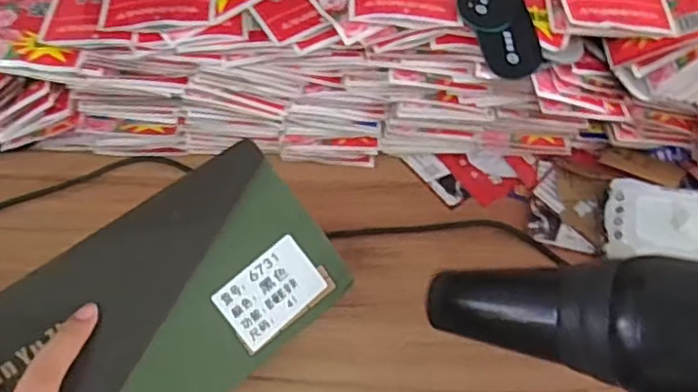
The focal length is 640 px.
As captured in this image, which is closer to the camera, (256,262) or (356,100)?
(256,262)

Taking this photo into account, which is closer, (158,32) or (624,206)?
(158,32)

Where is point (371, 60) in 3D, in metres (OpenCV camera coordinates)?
(0.025, -0.150, 0.700)

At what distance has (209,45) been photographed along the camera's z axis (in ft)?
2.24

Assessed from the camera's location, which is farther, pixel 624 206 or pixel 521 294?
pixel 624 206

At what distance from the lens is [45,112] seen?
774 mm

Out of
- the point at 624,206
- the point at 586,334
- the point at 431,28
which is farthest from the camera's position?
the point at 624,206

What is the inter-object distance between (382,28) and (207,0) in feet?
0.63

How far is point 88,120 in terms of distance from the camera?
0.79 metres

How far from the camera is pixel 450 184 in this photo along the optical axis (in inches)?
32.85

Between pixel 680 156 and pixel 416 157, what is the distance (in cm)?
35.0

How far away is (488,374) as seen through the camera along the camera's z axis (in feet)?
2.23

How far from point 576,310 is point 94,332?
0.30 meters

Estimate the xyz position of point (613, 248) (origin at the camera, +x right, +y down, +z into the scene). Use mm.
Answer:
(312, 61, 748)

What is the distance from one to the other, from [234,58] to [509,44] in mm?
295

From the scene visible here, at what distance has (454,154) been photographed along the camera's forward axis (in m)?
0.86

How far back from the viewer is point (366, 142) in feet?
2.71

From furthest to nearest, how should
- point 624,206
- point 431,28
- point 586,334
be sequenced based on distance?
point 624,206
point 431,28
point 586,334

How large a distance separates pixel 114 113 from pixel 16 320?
0.45m

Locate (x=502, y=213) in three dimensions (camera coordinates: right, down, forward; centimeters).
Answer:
(19.4, 2.1, 80.4)

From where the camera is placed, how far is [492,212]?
0.81 metres

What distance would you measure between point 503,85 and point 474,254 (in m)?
0.21

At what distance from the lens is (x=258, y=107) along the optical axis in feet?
2.53
